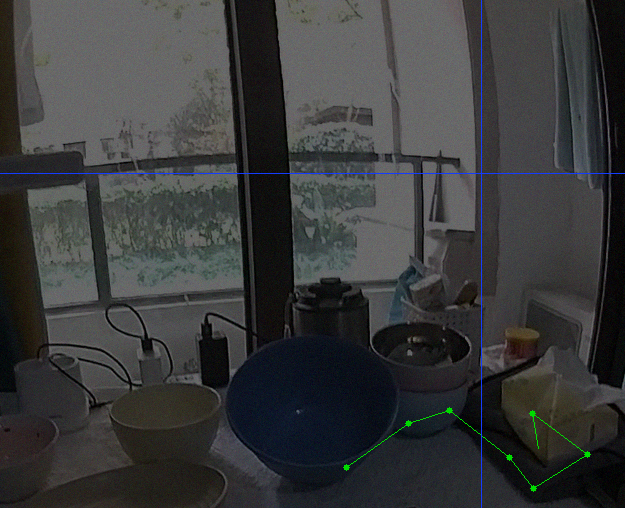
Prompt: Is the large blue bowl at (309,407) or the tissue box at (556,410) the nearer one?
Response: the tissue box

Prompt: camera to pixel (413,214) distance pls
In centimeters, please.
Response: roughly 250.3 centimetres

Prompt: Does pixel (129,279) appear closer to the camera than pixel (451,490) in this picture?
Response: no

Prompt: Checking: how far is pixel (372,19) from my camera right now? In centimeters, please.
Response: roughly 225.7 centimetres

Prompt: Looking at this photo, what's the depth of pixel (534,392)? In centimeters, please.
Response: roughly 49.8 centimetres

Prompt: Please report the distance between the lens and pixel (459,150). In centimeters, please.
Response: roughly 243.8 centimetres

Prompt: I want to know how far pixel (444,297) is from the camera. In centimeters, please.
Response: roughly 67.9 centimetres

